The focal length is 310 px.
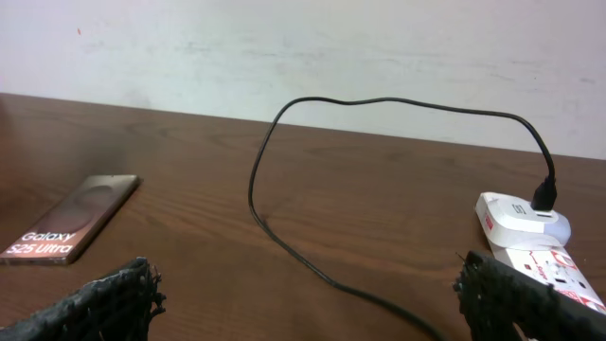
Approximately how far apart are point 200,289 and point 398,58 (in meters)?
0.450

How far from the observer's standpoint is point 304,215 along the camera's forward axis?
378 mm

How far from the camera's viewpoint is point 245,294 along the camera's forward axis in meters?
0.282

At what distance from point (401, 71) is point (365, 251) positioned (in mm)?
330

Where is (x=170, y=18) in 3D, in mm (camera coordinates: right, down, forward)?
(-246, -287, 581)

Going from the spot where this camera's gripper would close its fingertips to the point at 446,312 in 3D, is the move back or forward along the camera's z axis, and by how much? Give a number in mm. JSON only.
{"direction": "forward", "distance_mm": 170}

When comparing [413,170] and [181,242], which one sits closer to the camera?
[181,242]

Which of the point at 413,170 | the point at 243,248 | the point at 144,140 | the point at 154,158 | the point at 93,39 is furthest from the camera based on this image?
the point at 93,39

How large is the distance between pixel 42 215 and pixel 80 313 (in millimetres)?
417

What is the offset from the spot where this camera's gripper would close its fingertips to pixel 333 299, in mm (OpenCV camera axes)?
(30, 83, 181)

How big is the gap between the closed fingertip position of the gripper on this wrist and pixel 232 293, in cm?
21.3

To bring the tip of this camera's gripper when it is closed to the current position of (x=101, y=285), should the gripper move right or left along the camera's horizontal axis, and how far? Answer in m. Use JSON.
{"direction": "left", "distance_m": 0.048}

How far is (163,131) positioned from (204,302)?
0.419 meters

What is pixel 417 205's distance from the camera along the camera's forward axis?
39.6 centimetres

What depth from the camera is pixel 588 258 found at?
12.53 inches

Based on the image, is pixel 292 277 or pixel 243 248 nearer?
pixel 292 277

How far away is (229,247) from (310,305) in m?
0.110

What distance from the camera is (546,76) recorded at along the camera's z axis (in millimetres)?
463

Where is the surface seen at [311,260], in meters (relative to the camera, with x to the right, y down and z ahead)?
(0.012, 0.094, 0.316)

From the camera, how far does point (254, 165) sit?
450 millimetres

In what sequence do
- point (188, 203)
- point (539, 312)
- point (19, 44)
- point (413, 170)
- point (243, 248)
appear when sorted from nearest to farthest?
point (539, 312) < point (243, 248) < point (188, 203) < point (413, 170) < point (19, 44)

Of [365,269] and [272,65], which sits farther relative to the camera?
[272,65]

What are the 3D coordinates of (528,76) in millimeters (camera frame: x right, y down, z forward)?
(352, -143, 469)

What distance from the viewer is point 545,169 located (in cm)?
47.4

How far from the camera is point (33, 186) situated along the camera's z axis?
0.434 m

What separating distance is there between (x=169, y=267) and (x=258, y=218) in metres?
0.110

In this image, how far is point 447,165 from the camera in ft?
1.584
